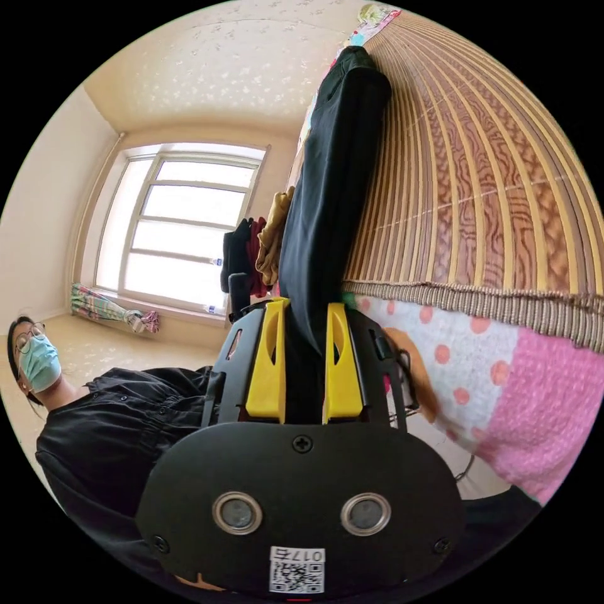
Seen from the camera, the spot at pixel (233, 214) lies at a depth of 1.5 m.
From the viewpoint of this photo, the spot at pixel (162, 294) is 1.4 m away.
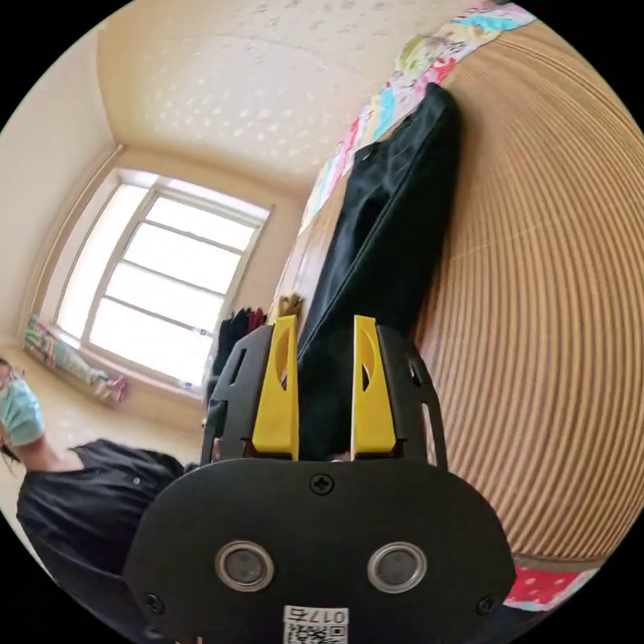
Seen from the camera, the spot at pixel (200, 342) lies at a depth of 1.6 m.
From the viewpoint of this photo, the spot at pixel (149, 260) is 1.4 m away.
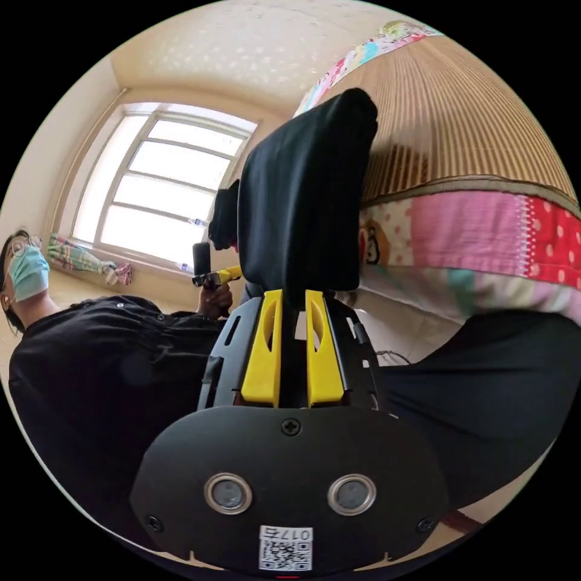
Seen from the camera, the spot at pixel (196, 205) lies at a depth of 1.4 m.
From the viewpoint of this photo, the spot at pixel (193, 163) is 1.3 m away.
